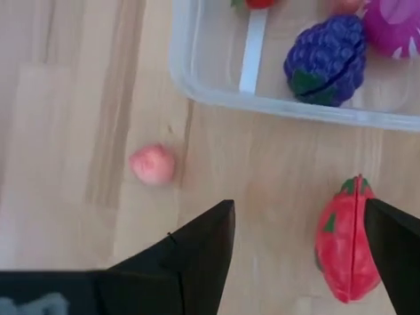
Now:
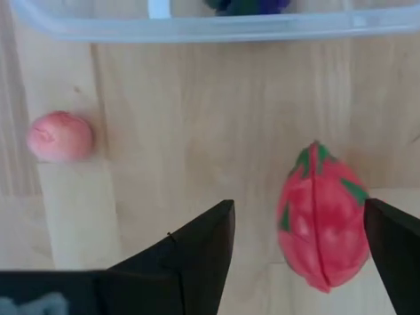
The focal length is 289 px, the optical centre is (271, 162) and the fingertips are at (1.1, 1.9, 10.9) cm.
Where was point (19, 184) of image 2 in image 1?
[102, 196]
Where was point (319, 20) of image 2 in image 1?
[365, 115]
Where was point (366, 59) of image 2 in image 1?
[394, 146]
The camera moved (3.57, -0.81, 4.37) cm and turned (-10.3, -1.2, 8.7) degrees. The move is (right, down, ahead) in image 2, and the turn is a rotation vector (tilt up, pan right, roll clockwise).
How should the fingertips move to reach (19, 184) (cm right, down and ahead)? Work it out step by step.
In image 1: (102, 196)
Lens distortion: small
With the camera's turn undone = (102, 196) rotated by (10.3, 1.2, -8.7) degrees = (115, 168)
Shift in x = 115 - 19 = 96 px
Pixels from centre = 115 - 271 = -156 px
Depth = (focal length * move right - pixels from centre * move ahead) / shift = (289 * 3.57 - (-156) * 4.37) / 96 = (1031.73 - (-681.72)) / 96 = 1713.45 / 96 = 17.8 cm
Right of the camera ~ -15.8 cm
Down from the camera ~ 1.4 cm
From the fingertips = (right, down, depth) - fingertips = (-15.8, 1.4, 17.8) - (1.1, 1.9, 10.9) = (-16.9, -0.5, 6.9) cm
Between the fingers? no
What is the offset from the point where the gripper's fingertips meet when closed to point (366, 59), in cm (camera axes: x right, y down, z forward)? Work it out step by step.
In image 1: (394, 146)
Lens distortion: small
With the camera's turn undone = (394, 146) rotated by (10.3, 1.2, -8.7) degrees = (397, 73)
Shift in x = 397 - 366 = 31 px
Pixels from centre = 397 - 271 = 126 px
Depth = (focal length * move right - pixels from centre * move ahead) / shift = (289 * 3.57 - 126 * 4.37) / 31 = (1031.73 - 550.62) / 31 = 481.11 / 31 = 15.5 cm
Right of the camera = (x - centre x) * depth / focal length = (366 - 271) * 15.5 / 289 = 5.1 cm
Down from the camera = (y - centre y) * depth / focal length = (59 - 162) * 15.5 / 289 = -5.5 cm
From the fingertips = (right, down, depth) - fingertips = (5.1, -5.5, 15.5) - (1.1, 1.9, 10.9) = (4.0, -7.4, 4.6) cm
Between the fingers? no
